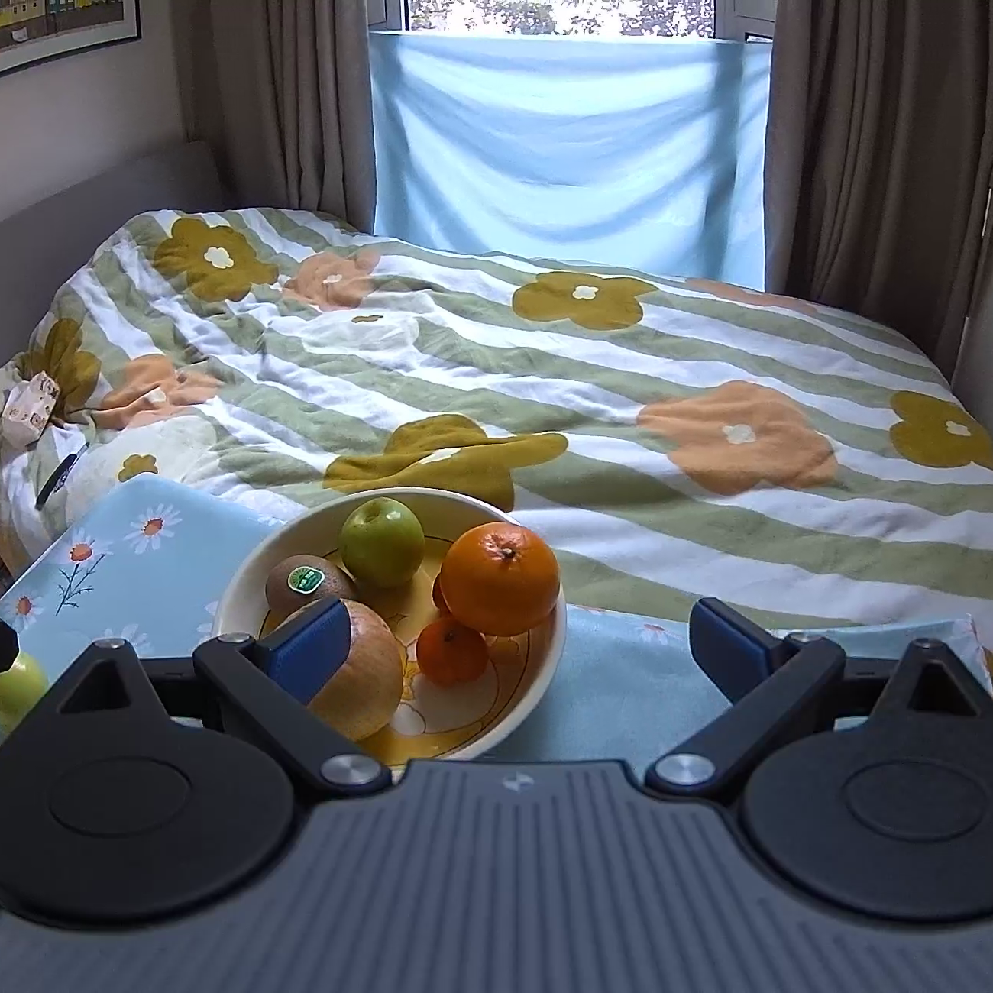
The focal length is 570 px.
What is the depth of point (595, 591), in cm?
56.9
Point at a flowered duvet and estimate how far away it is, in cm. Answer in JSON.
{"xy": [773, 457], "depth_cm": 70.6}
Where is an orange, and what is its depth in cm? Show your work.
Location: (497, 574)
Opposite edges: (439, 579), (559, 579)
Size in pixels = 559 - 439 = 120 px
Actual size ≈ 6.0 cm
Distance from the camera = focal length * actual size / size in pixels = 570 * 6.0 / 120 = 28.5 cm
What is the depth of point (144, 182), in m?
1.18
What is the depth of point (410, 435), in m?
0.79
